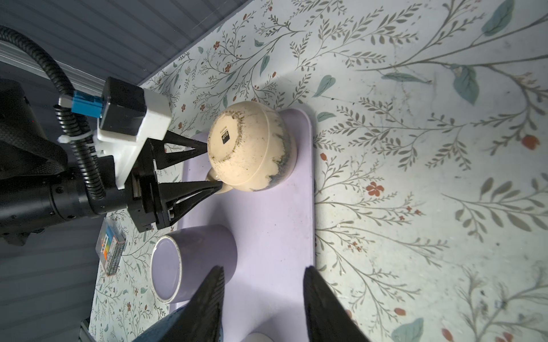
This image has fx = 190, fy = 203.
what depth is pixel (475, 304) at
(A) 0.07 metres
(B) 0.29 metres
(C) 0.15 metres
(C) 0.15 metres
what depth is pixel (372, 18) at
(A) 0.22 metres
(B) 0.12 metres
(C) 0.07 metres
(A) 0.22 metres
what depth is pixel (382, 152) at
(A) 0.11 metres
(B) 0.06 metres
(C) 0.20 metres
(C) 0.20 metres
